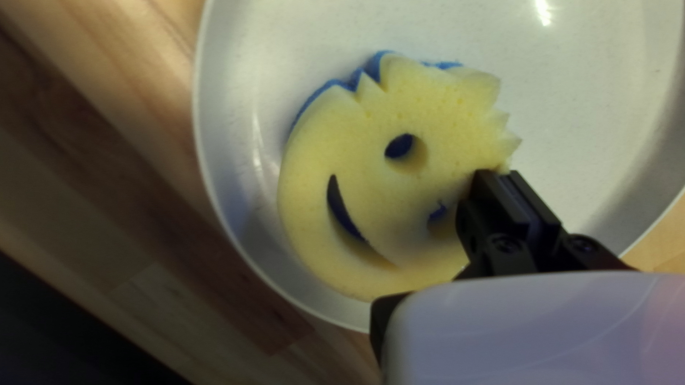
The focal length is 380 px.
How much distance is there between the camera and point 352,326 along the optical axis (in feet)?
0.672

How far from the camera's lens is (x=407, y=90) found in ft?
0.469

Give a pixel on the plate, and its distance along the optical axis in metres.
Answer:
(235, 93), 0.160 metres

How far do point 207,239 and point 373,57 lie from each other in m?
0.119

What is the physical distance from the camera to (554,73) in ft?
0.604

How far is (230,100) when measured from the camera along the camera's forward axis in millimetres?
159

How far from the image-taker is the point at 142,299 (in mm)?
204

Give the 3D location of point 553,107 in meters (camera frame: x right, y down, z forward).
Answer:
(0.106, -0.047, 0.192)

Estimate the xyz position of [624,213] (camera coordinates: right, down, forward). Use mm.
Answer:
(163, 7, 220)

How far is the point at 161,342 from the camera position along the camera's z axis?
0.219 m

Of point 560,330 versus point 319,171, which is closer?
point 560,330

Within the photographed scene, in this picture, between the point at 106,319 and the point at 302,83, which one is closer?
the point at 302,83

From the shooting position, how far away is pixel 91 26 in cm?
14.5

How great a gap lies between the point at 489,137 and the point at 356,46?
0.220 feet

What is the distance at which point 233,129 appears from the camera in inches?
6.51

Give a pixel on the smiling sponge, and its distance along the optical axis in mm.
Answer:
(364, 128), 148 mm

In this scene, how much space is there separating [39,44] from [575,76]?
233 mm

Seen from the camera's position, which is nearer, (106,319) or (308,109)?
(308,109)

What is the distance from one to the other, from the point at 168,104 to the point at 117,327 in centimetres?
13.0
